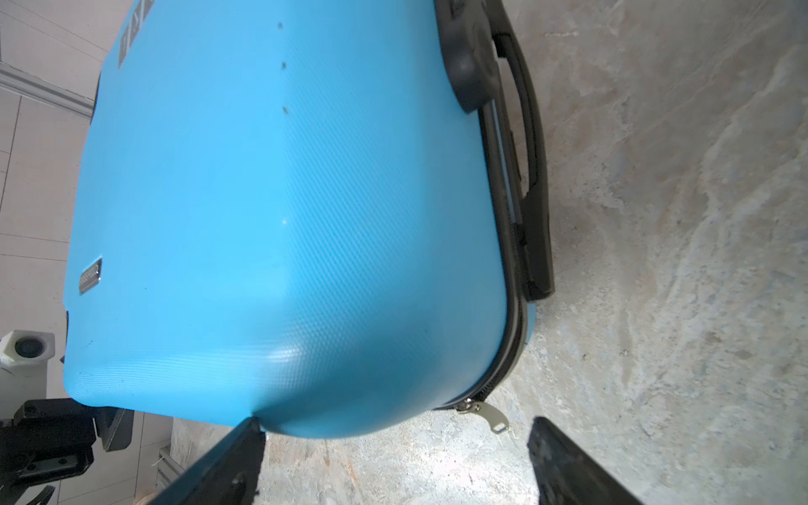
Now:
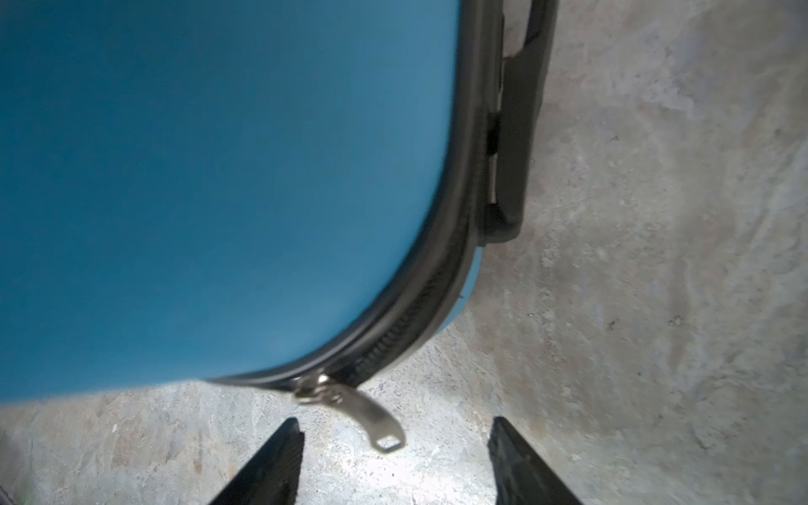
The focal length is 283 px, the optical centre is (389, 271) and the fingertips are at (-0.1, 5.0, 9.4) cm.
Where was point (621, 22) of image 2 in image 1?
[571, 145]
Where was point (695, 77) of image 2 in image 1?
[623, 184]
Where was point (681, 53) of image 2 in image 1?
[612, 167]
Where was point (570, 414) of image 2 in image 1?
[563, 417]
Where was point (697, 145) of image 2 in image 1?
[628, 232]
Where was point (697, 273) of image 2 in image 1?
[635, 320]
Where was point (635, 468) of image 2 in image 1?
[607, 450]
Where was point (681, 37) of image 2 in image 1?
[611, 156]
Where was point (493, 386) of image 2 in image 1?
[512, 400]
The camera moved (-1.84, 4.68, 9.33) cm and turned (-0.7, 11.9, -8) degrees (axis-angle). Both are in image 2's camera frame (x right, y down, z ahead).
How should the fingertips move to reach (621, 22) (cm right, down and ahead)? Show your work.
Match in image 1: (571, 145)
Lens distortion: small
Without the rotation = (571, 145) rotated by (0.7, -11.9, 8) degrees = (511, 174)
Parallax in y = 174 - 22 = 152 px
Pixels from centre = 174 - 271 = -97 px
Depth = (focal length * move down - pixels from centre * move ahead) / parallax = (283 * 4.68 - (-97) * 9.33) / 152 = (1324.44 - (-905.01)) / 152 = 2229.45 / 152 = 14.7 cm
Right of the camera ~ 12.0 cm
Down from the camera ~ -12.1 cm
Offset = (right, down, depth) - fingertips = (12.0, -12.1, 14.7) - (-0.1, 5.0, 9.4) = (12.1, -17.1, 5.3) cm
Is that point where the fingertips would close? no
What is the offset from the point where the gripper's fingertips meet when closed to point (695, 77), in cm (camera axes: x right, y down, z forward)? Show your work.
Match in image 1: (623, 184)
Lens distortion: small
Without the rotation = (623, 184) rotated by (0.7, -11.9, 8) degrees = (546, 217)
Parallax in x = 546 - 695 = -149 px
Pixels from centre = 546 - 389 = 157 px
Depth = (focal length * move right - pixels from centre * move ahead) / parallax = (283 * (-1.84) - 157 * 9.33) / (-149) = (-520.72 - 1464.81) / (-149) = -1985.53 / (-149) = 13.3 cm
Right of the camera ~ 14.3 cm
Down from the camera ~ -8.5 cm
Offset = (right, down, depth) - fingertips = (14.3, -8.5, 13.3) - (-0.1, 5.0, 9.4) = (14.4, -13.5, 3.9) cm
Is that point where the fingertips would close? no
